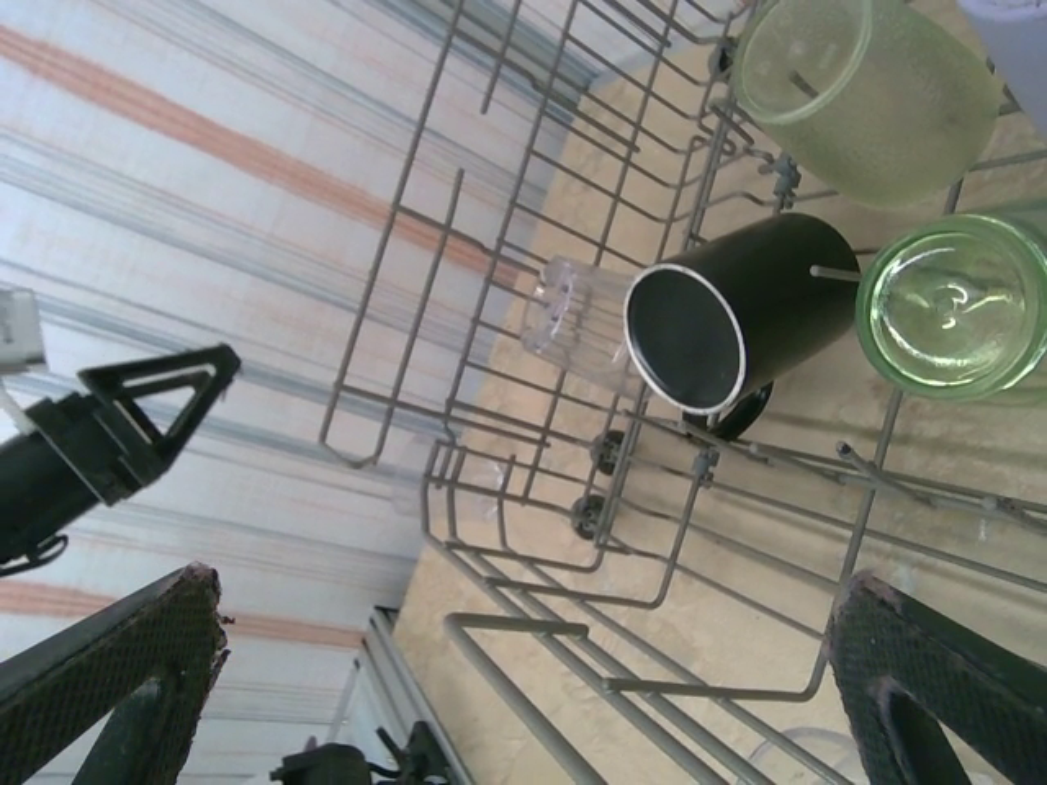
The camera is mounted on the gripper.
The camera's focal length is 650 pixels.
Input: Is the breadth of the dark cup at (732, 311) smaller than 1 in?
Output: No.
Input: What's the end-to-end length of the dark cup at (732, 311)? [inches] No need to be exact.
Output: About 5 in.
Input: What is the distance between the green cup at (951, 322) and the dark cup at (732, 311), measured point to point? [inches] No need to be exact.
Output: About 3 in.
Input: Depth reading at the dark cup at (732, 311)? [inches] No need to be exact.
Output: About 11 in.
